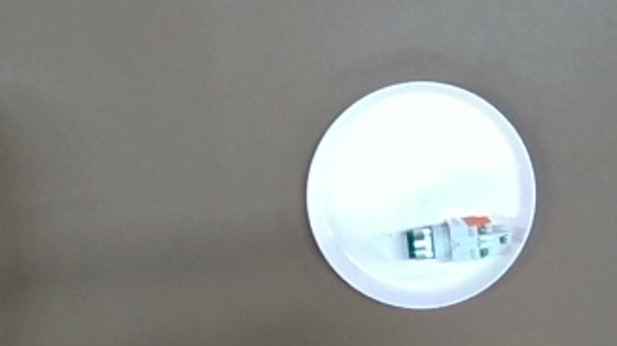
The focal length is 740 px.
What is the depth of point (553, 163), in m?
0.60
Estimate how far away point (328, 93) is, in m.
0.60
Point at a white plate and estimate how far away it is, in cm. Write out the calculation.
Location: (419, 152)
Opposite edges: (307, 194), (534, 194)
Apparent size = 534 - 307 = 227 px
Actual size ≈ 18.5 cm
Depth = focal length × actual size / apparent size = 740 × 18.5 / 227 = 60.3 cm
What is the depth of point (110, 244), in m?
0.62
